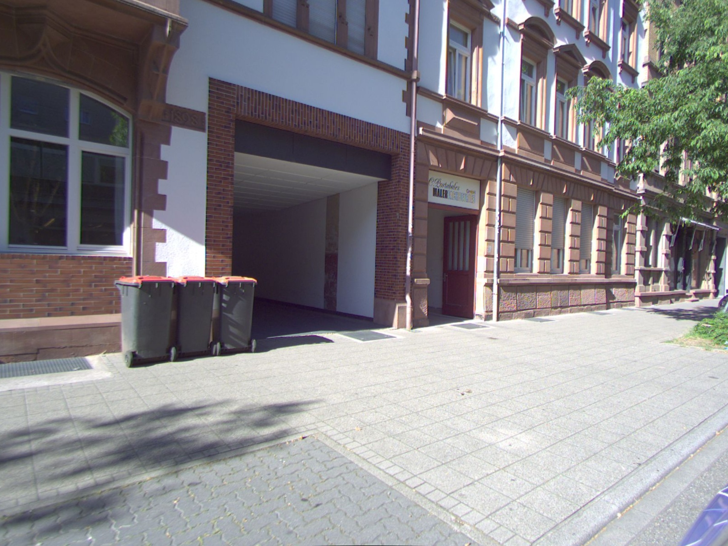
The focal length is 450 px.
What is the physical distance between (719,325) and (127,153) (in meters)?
11.9

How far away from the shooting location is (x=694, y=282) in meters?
22.0

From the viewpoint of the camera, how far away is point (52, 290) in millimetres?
5815

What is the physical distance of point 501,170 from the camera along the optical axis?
11.4m

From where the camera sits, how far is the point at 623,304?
53.7 feet

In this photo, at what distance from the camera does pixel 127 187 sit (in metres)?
6.44

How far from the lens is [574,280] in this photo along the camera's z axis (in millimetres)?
13940

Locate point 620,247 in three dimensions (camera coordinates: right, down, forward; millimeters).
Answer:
(9784, -926, 17075)

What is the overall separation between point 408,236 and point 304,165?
2570 mm

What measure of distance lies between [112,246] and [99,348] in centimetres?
135

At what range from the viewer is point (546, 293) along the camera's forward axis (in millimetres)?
12826

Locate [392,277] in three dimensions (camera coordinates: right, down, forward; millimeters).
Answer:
(605, 92, 9549)

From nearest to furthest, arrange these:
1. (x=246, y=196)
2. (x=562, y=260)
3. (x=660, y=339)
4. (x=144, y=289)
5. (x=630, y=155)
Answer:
(x=144, y=289) < (x=660, y=339) < (x=630, y=155) < (x=246, y=196) < (x=562, y=260)

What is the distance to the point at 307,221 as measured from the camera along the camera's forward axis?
41.0 feet

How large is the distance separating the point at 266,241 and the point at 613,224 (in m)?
12.1

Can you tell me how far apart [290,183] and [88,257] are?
5.12 meters

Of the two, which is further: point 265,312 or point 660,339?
point 265,312

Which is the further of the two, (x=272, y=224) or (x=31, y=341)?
(x=272, y=224)

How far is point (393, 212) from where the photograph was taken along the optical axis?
31.3 feet

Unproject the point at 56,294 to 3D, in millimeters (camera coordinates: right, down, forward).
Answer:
(-3927, 263, 5825)

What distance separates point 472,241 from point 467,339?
12.9 ft

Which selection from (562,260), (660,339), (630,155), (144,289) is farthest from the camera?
(562,260)

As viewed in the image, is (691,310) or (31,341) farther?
(691,310)
